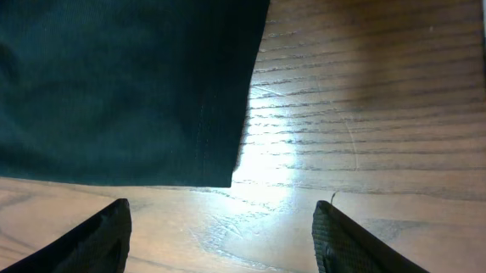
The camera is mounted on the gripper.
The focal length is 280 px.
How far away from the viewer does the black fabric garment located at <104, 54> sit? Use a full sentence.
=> From where the picture was taken, the black fabric garment located at <104, 54> is about 14.4 centimetres away.
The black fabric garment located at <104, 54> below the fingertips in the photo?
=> No.
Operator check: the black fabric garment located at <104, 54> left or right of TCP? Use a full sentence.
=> The black fabric garment located at <104, 54> lies to the gripper's left.
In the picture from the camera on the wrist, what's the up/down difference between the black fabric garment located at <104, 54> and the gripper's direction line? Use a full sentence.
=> Measured in the wrist cam image, the black fabric garment located at <104, 54>'s vertical distance from the end effector's aim line is 4.3 centimetres up.
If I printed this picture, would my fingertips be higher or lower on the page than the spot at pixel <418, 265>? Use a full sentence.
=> The fingertips are higher in the picture.
